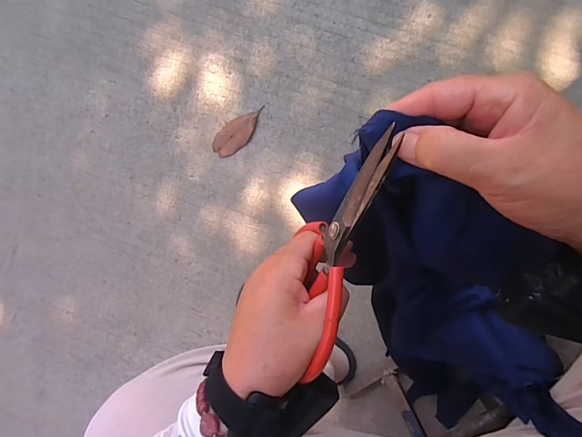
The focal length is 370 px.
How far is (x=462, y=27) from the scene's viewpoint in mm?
682

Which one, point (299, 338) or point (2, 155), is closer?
point (299, 338)

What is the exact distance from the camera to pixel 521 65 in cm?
66.8

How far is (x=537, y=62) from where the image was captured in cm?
66.1

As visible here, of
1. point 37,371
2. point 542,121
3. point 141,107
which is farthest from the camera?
point 37,371

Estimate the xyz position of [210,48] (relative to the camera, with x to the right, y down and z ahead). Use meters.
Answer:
(-0.167, -0.357, 0.780)

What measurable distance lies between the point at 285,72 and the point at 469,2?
37.4 cm

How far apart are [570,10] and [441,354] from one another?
663mm

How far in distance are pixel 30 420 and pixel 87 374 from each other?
0.680 ft

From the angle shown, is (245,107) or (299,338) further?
(245,107)

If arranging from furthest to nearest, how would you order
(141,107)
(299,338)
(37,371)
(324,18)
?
(37,371) → (141,107) → (324,18) → (299,338)

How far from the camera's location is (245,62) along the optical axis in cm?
76.7

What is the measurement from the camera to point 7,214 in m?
0.90

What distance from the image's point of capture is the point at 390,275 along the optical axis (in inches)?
17.05

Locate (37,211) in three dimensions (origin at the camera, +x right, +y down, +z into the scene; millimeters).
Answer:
(-586, -16, 885)

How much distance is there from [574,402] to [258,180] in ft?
1.99

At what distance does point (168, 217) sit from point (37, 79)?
1.486 ft

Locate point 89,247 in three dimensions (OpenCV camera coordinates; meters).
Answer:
(-0.456, 0.065, 0.862)

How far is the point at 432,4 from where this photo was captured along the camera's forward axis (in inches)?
27.12

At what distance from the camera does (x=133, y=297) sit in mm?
847

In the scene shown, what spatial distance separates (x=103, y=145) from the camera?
2.780 ft

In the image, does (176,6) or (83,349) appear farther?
(83,349)

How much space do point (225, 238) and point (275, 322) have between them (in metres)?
0.57
